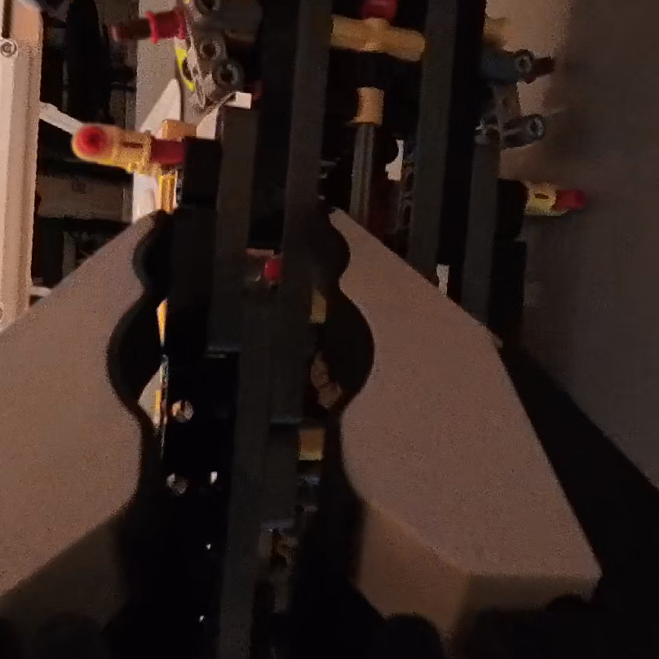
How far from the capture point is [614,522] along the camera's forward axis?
0.251 ft

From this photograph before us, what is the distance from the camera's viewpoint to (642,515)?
0.078 m

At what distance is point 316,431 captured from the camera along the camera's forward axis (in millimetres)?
156

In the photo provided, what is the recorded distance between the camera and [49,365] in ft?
0.286

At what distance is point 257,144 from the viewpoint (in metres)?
0.139
